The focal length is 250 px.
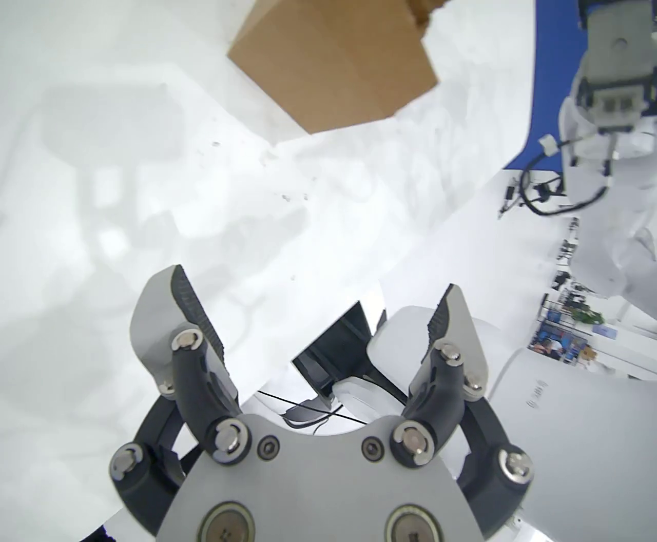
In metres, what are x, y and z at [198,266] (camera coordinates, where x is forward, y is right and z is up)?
(0.187, -0.093, 0.009)

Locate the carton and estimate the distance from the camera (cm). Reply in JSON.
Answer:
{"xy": [334, 66], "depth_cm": 12.6}

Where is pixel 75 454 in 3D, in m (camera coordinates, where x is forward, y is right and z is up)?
(0.171, -0.190, -0.138)

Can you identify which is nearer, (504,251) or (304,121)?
(304,121)

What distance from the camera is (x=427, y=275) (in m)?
1.88

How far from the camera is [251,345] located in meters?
0.24

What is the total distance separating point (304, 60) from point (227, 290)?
6.60 inches

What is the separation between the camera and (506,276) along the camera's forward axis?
3370mm

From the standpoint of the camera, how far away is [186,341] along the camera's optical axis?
7.8 cm

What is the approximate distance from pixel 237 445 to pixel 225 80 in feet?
0.67

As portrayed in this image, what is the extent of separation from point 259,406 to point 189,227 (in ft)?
2.54

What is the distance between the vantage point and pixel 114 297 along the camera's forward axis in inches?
6.27

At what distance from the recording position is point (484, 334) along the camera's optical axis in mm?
356

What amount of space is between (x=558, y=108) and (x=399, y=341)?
3.399 ft

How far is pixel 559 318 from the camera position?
18.247ft

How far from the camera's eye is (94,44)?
4.46 inches

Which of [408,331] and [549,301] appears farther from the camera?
[549,301]

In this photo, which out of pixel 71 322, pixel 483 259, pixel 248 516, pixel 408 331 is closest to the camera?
pixel 248 516
